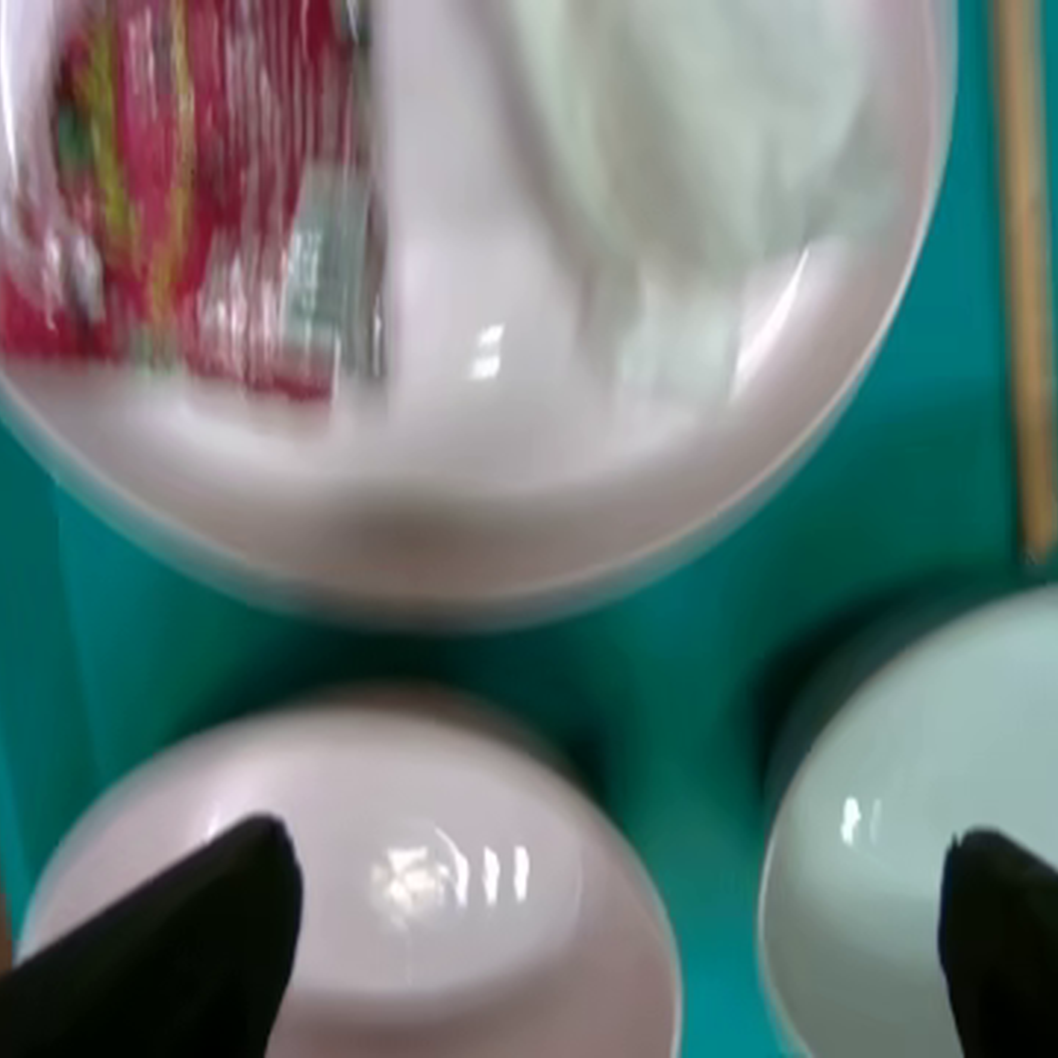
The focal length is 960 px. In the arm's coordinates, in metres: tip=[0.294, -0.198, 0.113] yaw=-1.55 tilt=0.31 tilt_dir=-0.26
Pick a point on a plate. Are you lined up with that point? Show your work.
Plate: pixel (462, 501)
Spot straight below the gripper: (574, 603)
Gap right in the picture: about -0.024 m
Gap up in the picture: about 0.022 m
Picture right, in the arm's axes = (cos(yaw), sin(yaw)) = (cos(-1.55), sin(-1.55)) = (0.021, -1.000)
Picture up, in the arm's axes = (-sin(yaw), cos(yaw)) = (1.000, 0.021)
Move = gap right * picture right + gap up * picture up = -0.024 * (0.021, -1.000) + 0.022 * (1.000, 0.021) = (0.021, 0.024) m
New position = tip + move = (0.294, -0.198) + (0.021, 0.024) = (0.315, -0.174) m
Distance to move = sqrt(0.021^2 + 0.024^2) = 0.032 m
Lined up (within 0.02 m)? 0.032 >= 0.02, so no
